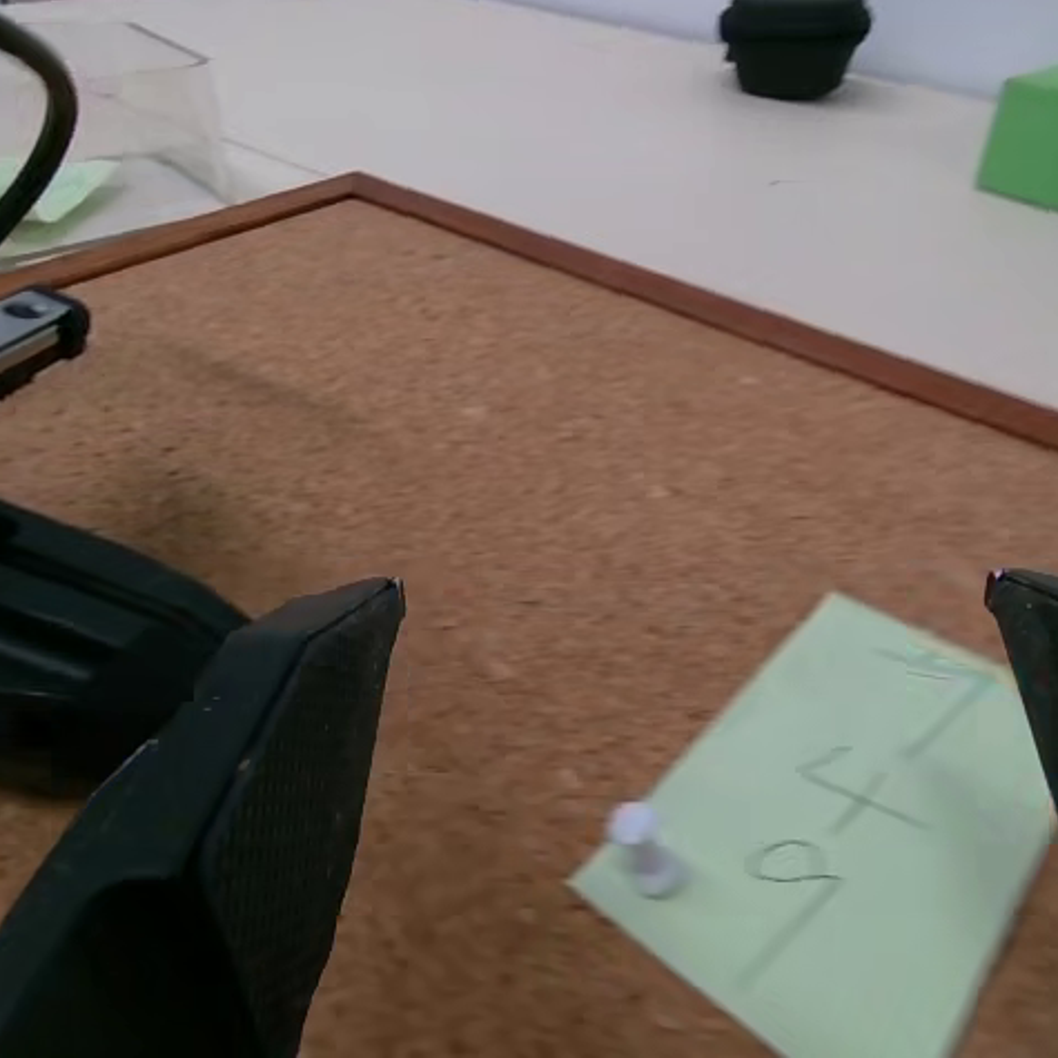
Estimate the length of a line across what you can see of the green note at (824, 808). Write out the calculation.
Real size ≈ 5.1 cm
Edge pixels: (716, 722), (999, 946)
Apparent size = √((999 − 716)² + (946 − 722)²) = 361 px
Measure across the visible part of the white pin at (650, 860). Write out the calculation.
Real size ≈ 1.3 cm
Edge pixels: (622, 807), (668, 893)
Apparent size = √((668 − 622)² + (893 − 807)²) = 98 px
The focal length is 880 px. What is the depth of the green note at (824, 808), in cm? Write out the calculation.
Distance from the camera = focal length × real size / apparent size = 880 × 5.1 / 361 = 12.4 cm
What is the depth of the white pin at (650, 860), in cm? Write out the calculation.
Distance from the camera = focal length × real size / apparent size = 880 × 1.3 / 98 = 11.7 cm
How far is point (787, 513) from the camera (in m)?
0.192
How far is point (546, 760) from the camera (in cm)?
13.9
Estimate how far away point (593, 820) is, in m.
0.130
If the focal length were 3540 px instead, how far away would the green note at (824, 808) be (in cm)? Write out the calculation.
Distance from the camera = focal length × real size / apparent size = 3540 × 5.1 / 361 = 50.0 cm
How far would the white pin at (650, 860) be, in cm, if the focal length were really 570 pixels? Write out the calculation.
Distance from the camera = focal length × real size / apparent size = 570 × 1.3 / 98 = 7.6 cm
